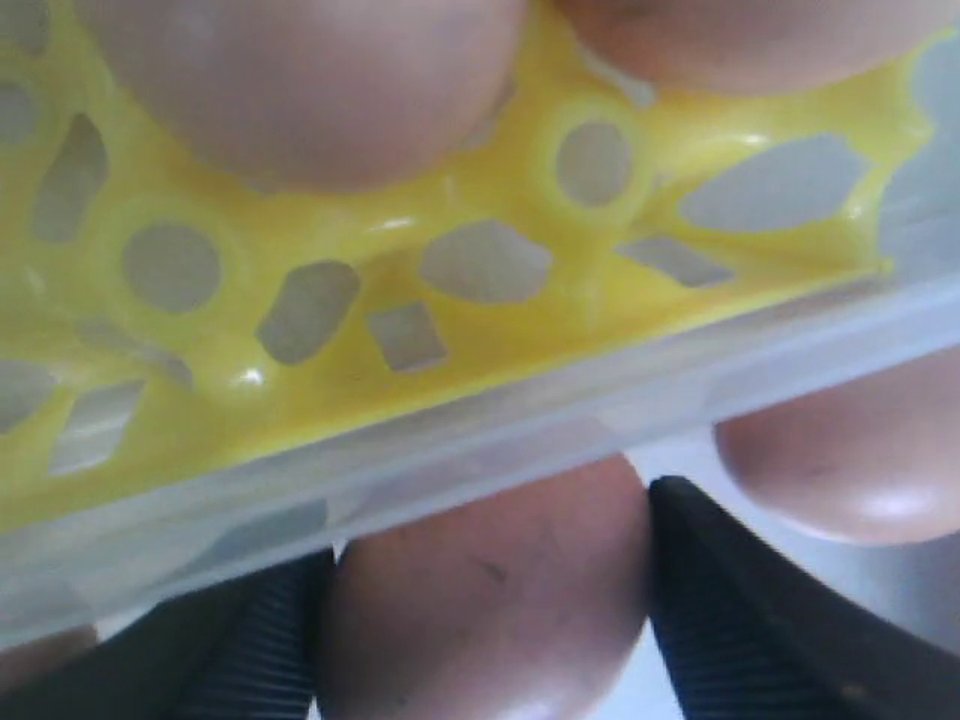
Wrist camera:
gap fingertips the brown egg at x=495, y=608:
0.027 m
